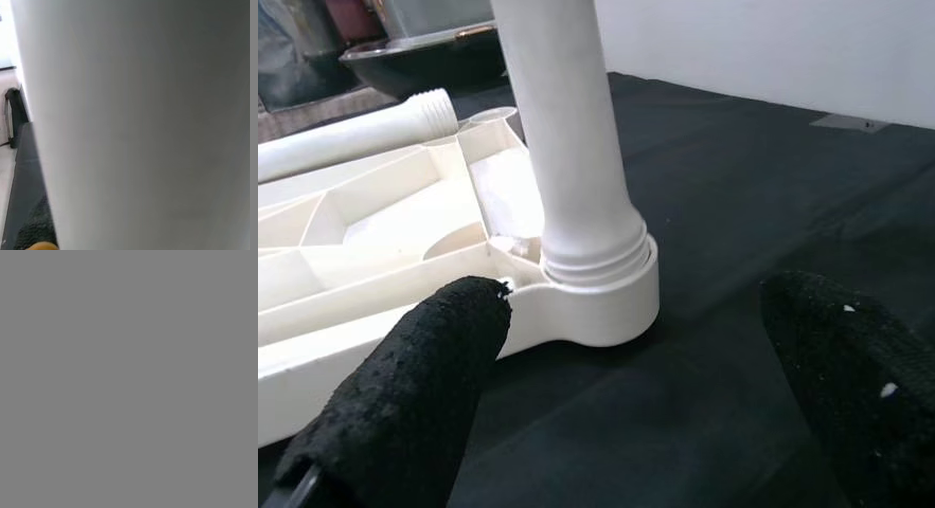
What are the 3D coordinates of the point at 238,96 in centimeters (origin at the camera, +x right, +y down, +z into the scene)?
(1.9, -0.5, 4.5)

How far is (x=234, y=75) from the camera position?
0.04 metres

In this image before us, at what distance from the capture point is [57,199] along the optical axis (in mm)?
61

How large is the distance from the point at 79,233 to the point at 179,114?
37 mm

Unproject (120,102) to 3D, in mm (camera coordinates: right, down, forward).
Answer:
(-1, -4, 47)

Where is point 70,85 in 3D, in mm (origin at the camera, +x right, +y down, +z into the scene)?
(-10, -7, 49)

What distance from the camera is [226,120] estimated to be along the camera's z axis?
4.6 cm

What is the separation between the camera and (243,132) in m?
0.05

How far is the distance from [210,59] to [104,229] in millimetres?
41

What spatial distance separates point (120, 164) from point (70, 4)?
0.03 metres

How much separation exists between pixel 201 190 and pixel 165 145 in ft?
0.04

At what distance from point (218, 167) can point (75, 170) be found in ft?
0.09

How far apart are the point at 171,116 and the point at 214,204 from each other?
22 mm

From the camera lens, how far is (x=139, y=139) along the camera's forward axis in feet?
0.16

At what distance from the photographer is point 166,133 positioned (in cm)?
4.7

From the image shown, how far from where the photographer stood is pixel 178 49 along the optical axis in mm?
42

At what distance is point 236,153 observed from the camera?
0.05 m

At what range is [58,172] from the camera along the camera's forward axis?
0.06 meters
